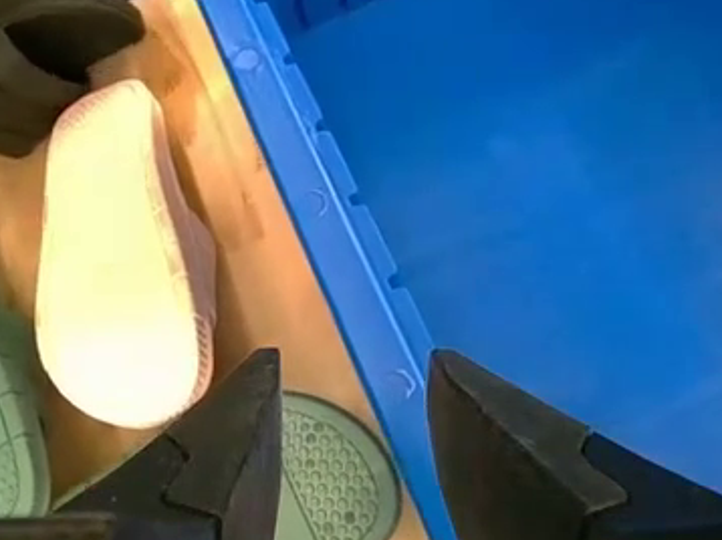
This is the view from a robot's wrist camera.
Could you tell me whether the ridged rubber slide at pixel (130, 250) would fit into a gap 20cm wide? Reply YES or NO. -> YES
